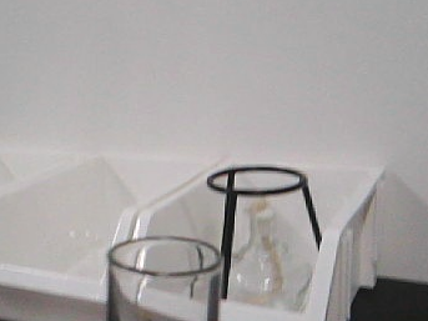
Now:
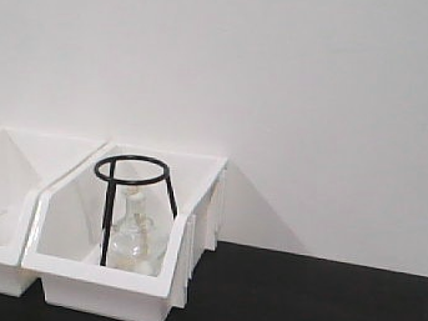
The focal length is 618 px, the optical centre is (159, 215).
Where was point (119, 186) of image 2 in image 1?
[240, 200]
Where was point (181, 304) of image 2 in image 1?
out of view
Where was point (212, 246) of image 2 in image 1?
[370, 283]
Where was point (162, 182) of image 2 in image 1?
[298, 193]
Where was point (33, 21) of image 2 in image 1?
[132, 22]
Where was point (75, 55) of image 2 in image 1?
[182, 56]
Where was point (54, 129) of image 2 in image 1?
[159, 149]
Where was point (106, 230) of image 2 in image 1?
[227, 256]
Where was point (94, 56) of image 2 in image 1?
[204, 55]
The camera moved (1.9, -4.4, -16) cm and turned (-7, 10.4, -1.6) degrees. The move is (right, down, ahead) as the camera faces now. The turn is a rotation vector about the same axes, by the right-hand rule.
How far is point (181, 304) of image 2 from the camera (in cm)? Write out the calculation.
In image 1: out of view, so can't triangulate
Depth ~ 65.1 cm
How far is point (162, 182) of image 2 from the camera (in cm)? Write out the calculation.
In image 1: (298, 193)
Lens distortion: small
With the camera's turn undone = (298, 193) rotated by (7, -10.4, 1.6) degrees = (186, 120)
Disparity in y = 120 - 182 = -62 px
Pixels from centre = 120 - 215 = -95 px
Depth = (focal length * move down - pixels from centre * move ahead) / disparity = (618 * (-4.4) - (-95) * (-16)) / (-62) = (-2719.2 - 1520) / (-62) = -4239.2 / (-62) = 68.4 cm
